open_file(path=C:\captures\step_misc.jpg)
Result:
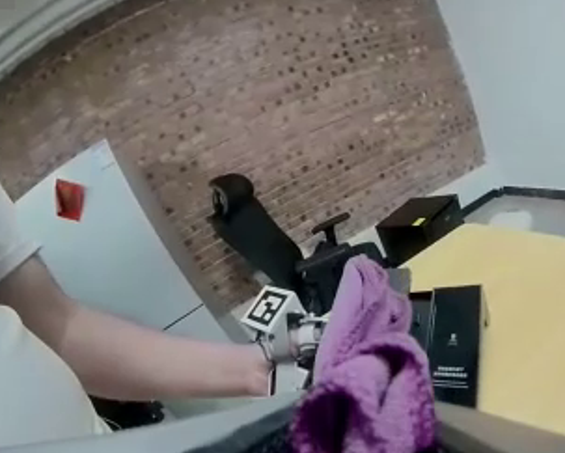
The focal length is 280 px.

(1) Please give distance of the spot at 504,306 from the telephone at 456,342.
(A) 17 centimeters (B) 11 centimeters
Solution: (A) 17 centimeters
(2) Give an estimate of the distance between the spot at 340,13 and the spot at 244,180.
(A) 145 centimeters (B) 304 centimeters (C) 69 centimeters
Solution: (A) 145 centimeters
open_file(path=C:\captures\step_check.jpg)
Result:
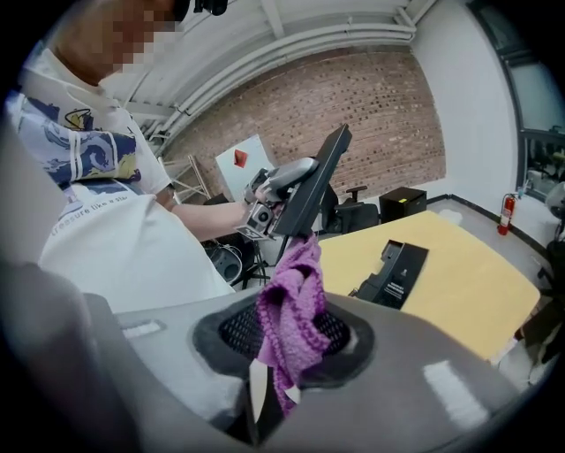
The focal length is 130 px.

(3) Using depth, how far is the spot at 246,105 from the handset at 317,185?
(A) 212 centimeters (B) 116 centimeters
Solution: (A) 212 centimeters
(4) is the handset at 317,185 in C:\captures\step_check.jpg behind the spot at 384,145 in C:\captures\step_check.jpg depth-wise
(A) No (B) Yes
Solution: (A) No
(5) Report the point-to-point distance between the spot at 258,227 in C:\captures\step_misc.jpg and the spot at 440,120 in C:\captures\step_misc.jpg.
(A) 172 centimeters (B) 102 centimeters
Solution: (A) 172 centimeters
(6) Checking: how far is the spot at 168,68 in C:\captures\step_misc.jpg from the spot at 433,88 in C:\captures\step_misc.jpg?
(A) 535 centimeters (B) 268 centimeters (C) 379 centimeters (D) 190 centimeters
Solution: (D) 190 centimeters
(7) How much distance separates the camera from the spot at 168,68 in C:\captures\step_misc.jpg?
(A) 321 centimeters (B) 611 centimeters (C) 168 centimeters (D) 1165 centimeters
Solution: (C) 168 centimeters
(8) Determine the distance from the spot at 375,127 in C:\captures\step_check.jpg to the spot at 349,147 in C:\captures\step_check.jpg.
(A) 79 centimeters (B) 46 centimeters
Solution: (B) 46 centimeters
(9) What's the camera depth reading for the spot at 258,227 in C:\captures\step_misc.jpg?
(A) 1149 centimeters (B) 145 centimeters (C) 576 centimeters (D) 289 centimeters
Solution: (B) 145 centimeters
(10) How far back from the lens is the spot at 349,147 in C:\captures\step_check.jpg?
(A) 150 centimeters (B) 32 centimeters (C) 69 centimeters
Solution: (A) 150 centimeters
